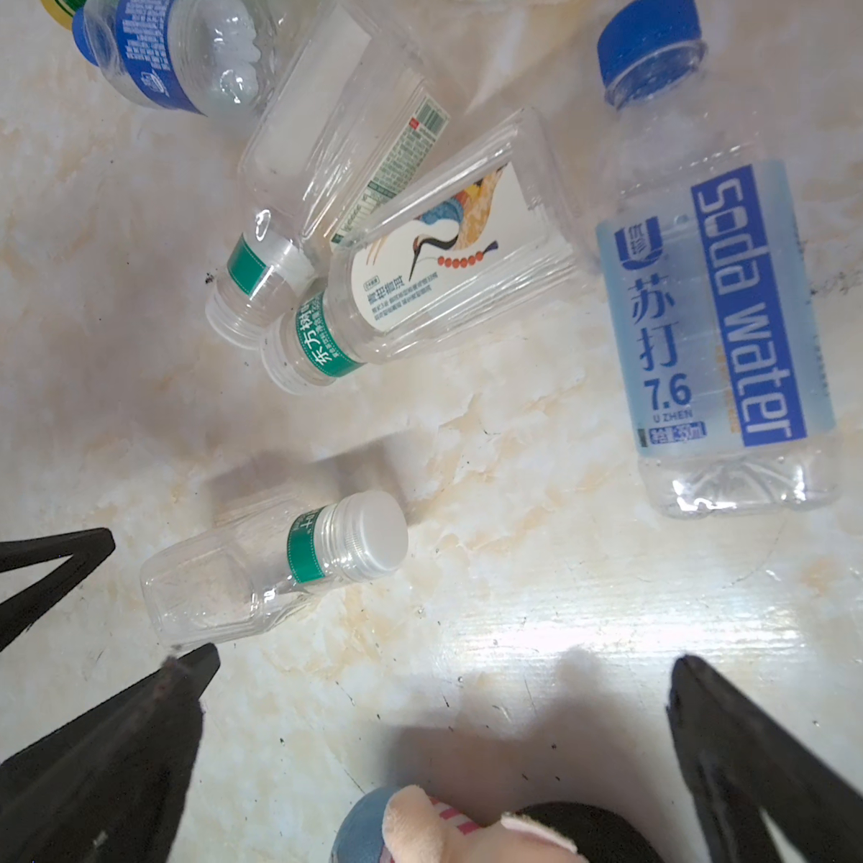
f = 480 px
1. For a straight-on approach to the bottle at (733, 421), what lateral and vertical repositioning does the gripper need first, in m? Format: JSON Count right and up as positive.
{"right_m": 0.092, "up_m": 0.019}
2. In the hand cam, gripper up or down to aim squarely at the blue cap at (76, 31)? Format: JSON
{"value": "up"}
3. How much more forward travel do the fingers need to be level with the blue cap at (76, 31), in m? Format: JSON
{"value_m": 0.286}
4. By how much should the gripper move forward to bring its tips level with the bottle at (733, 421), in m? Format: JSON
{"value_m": 0.066}
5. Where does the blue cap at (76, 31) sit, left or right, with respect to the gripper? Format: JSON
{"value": "left"}
